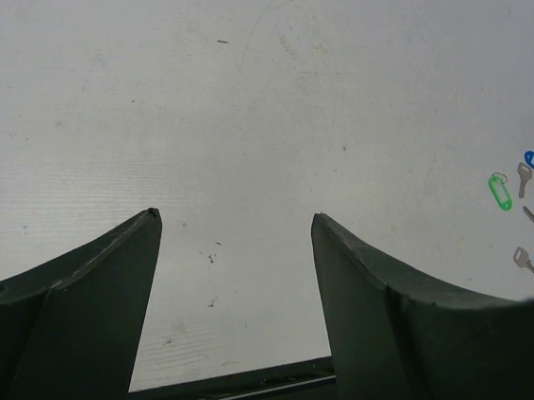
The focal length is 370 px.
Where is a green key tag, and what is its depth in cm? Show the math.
Location: (500, 191)
Edge pixels: (493, 175), (508, 210)
Span in the image = √((508 − 493)² + (210 − 175)²) = 38 px
Real span ≈ 5.0 cm
Distance = focal length × real span ÷ span in the image = 370 × 5.0 ÷ 38 = 48.7 cm
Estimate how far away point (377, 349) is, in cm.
7.3
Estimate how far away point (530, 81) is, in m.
0.560
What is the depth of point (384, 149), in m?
0.453
